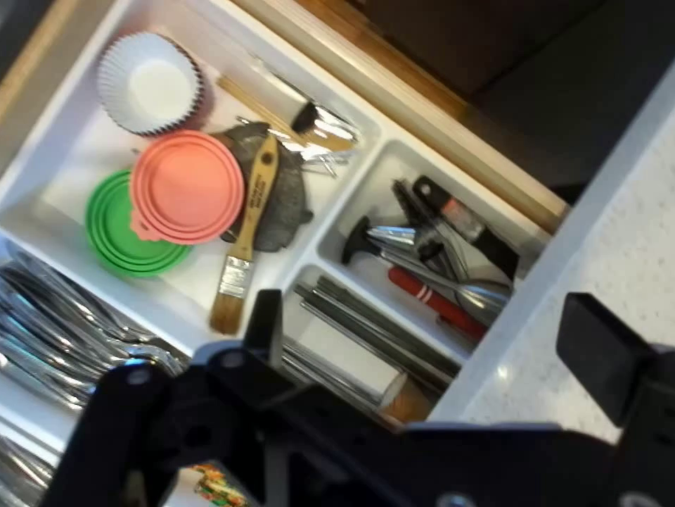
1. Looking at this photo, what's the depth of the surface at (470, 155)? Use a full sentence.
The photo places the surface at (470, 155) at a depth of 38.0 centimeters.
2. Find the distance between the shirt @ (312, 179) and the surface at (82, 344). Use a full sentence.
I don't see the shirt anywhere in the frame.
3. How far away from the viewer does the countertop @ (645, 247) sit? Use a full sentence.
From the viewpoint of this photo, the countertop @ (645, 247) is 30.9 centimeters away.
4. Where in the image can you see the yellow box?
I don't see a yellow box.
